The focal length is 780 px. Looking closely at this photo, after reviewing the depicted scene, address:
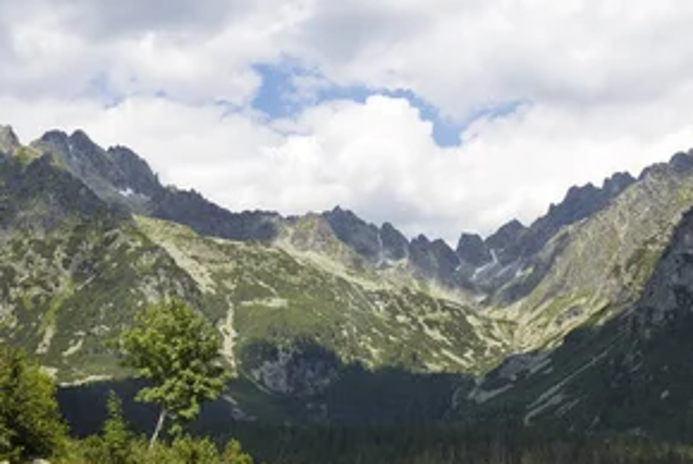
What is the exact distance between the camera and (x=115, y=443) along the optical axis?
4786 cm

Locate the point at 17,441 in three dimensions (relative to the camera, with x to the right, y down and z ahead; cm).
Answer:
(-1514, 983, 3758)

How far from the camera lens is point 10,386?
37.4m

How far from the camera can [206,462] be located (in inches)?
1661

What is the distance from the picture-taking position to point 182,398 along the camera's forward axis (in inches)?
2216

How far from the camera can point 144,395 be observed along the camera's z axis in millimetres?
57369

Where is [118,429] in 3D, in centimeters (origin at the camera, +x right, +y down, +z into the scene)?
(-1400, 1234, 4942)

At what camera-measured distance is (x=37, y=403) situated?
129 ft

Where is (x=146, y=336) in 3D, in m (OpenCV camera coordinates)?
(-13.84, 7.45, 56.36)

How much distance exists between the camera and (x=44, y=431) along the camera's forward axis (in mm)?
38568

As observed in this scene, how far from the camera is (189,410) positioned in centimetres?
5606

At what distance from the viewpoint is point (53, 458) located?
3883 cm
